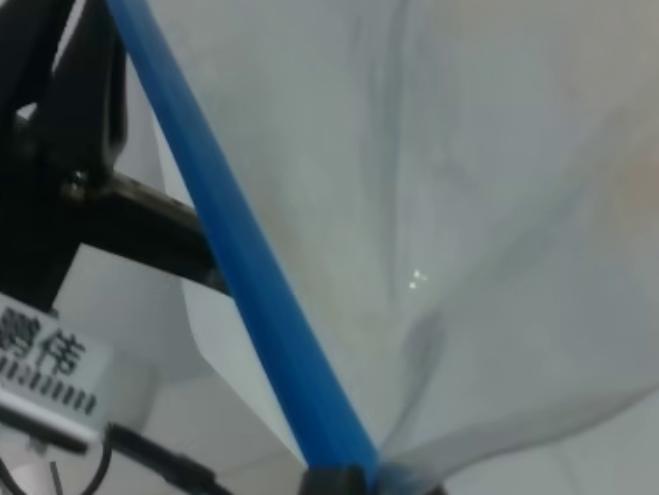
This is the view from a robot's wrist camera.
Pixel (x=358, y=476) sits 11.0 cm from the camera.
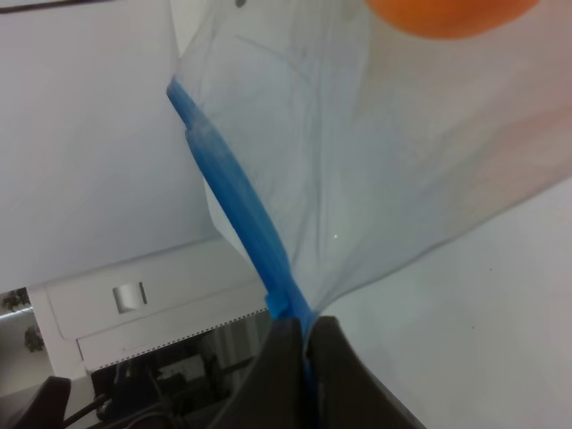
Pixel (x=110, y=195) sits 86.9 cm from the camera.
